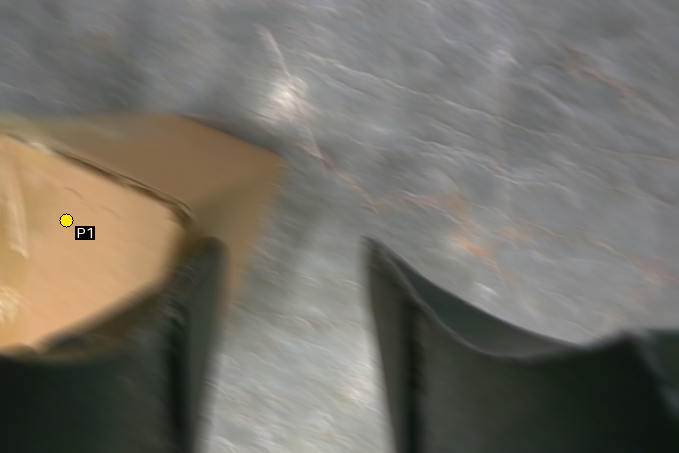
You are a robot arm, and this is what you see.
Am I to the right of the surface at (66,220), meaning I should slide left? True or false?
true
